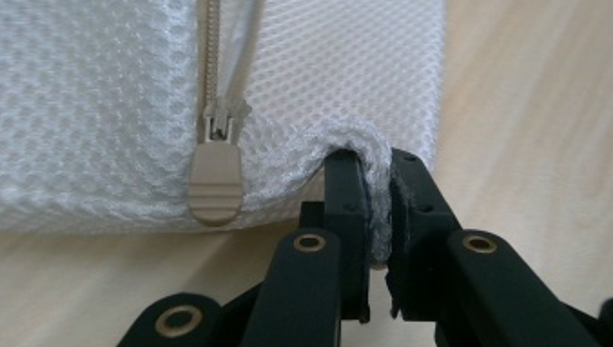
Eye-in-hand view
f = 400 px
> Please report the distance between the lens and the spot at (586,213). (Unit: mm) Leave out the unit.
136
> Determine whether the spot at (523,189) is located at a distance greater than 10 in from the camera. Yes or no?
no
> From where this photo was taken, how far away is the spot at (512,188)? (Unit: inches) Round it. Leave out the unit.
5
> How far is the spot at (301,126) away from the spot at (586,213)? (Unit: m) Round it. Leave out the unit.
0.11
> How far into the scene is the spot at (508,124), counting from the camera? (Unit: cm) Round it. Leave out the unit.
15
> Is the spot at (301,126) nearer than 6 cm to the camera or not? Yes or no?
no
